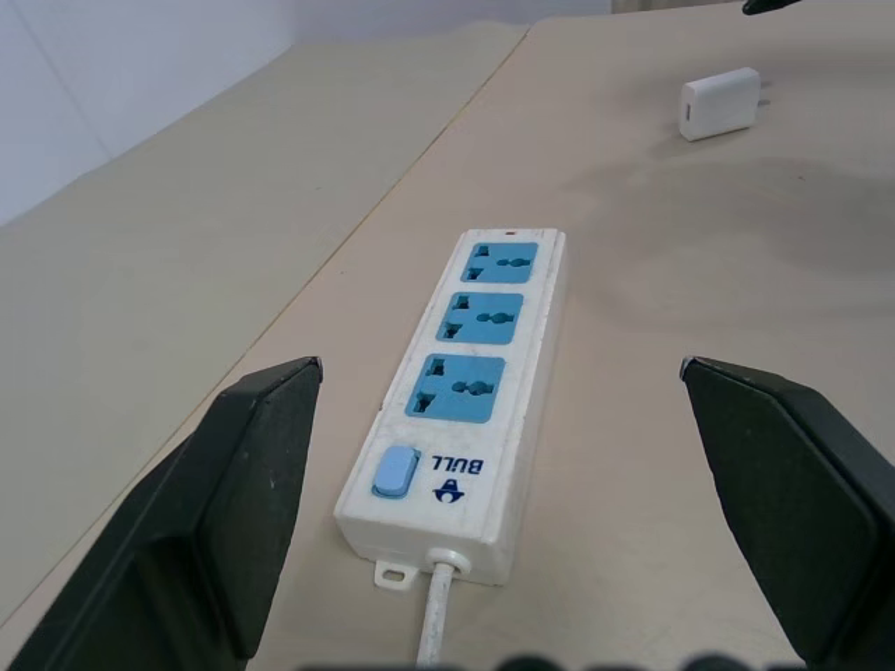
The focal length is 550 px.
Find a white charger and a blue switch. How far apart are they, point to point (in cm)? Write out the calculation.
White charger: at (719, 104), depth ≈ 38.2 cm
Blue switch: at (396, 469), depth ≈ 19.0 cm
Gap in the image plane ≈ 29.5 cm
Depth gap = 38.2 - 19.0 = 19.2 cm
Total distance = sqrt(gap in the image plane^2 + depth gap^2) = sqrt(29.5^2 + 19.2^2) = 35.2 cm
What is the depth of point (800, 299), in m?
0.265
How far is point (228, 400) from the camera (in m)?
0.076
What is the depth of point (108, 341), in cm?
35.6
